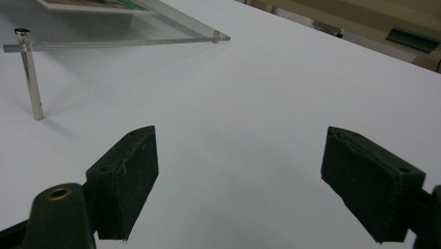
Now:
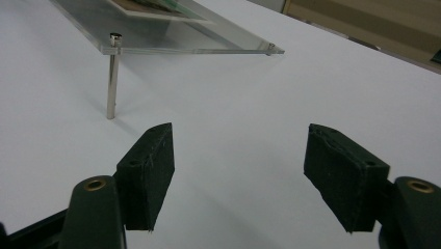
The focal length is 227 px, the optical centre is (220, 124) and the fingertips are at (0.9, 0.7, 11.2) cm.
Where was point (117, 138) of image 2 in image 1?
[49, 141]
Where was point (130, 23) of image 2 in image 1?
[52, 17]
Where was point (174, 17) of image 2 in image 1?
[107, 8]
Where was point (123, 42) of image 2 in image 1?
[33, 37]
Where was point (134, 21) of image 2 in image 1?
[57, 14]
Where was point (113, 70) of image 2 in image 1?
[29, 68]
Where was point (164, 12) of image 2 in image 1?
[98, 4]
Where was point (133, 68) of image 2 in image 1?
[64, 64]
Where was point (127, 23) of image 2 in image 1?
[48, 17]
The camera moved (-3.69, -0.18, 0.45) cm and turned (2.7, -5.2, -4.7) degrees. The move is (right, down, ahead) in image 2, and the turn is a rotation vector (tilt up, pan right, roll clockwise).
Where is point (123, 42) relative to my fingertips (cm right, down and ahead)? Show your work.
Match in image 1: (33, 37)
Lens distortion: small
Without the rotation = (33, 37) rotated by (-2.7, 5.2, 4.7) degrees = (75, 41)
Disparity in x = 75 - 123 = -48 px
Pixels from centre = 75 - 220 = -145 px
Depth = (focal length × move right - pixels from centre × move ahead) / disparity = (227 × (-3.69) - (-145) × 0.45) / (-48) = (-837.63 - (-65.25)) / (-48) = -772.38 / (-48) = 16.1 cm
Right of the camera = (x - centre x) × depth / focal length = (123 - 220) × 16.1 / 227 = -6.9 cm
Down from the camera = (y - centre y) × depth / focal length = (42 - 124) × 16.1 / 227 = -5.8 cm
Offset = (right, down, depth) - fingertips = (-6.9, -5.8, 16.1) - (0.9, 0.7, 11.2) = (-7.8, -6.5, 4.9) cm
Is that point where the fingertips would close? no
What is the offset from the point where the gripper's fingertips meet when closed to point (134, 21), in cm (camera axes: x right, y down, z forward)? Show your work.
Match in image 1: (57, 14)
Lens distortion: small
Without the rotation = (57, 14) rotated by (-2.7, 5.2, 4.7) degrees = (98, 21)
Disparity in x = 98 - 134 = -36 px
Pixels from centre = 98 - 220 = -122 px
Depth = (focal length × move right - pixels from centre × move ahead) / disparity = (227 × (-3.69) - (-122) × 0.45) / (-36) = (-837.63 - (-54.9)) / (-36) = -782.73 / (-36) = 21.7 cm
Right of the camera = (x - centre x) × depth / focal length = (134 - 220) × 21.7 / 227 = -8.2 cm
Down from the camera = (y - centre y) × depth / focal length = (21 - 124) × 21.7 / 227 = -9.8 cm
Offset = (right, down, depth) - fingertips = (-8.2, -9.8, 21.7) - (0.9, 0.7, 11.2) = (-9.1, -10.5, 10.5) cm
Is that point where the fingertips would close? no
